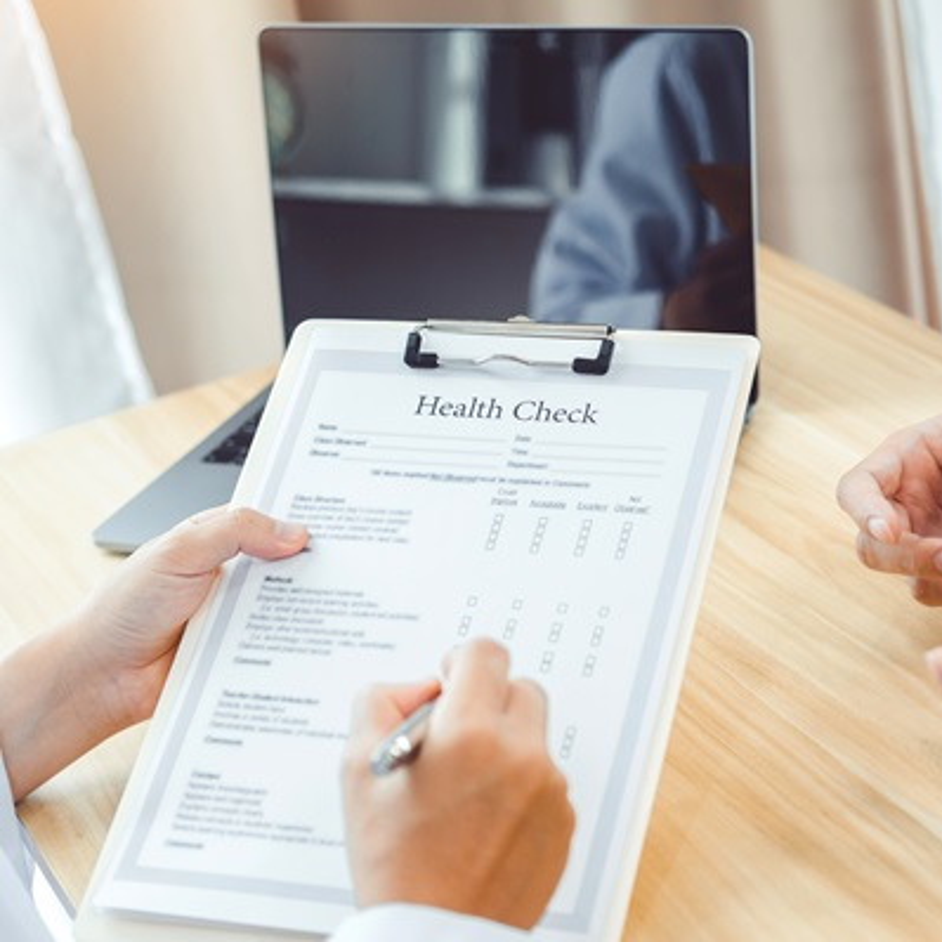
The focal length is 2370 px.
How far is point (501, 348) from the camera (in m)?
0.991
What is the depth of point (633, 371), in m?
0.980
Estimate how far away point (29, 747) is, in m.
0.979
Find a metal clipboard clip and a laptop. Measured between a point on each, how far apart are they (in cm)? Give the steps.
Metal clipboard clip: at (513, 331), depth ≈ 99.7 cm
Laptop: at (494, 194), depth ≈ 119.1 cm
Gap in the image plane ≈ 8.4 cm
Depth gap = 119.1 − 99.7 = 19.4 cm
Distance = √(gap in the image plane² + depth gap²) = √(8.4² + 19.4²) = 21.1 cm
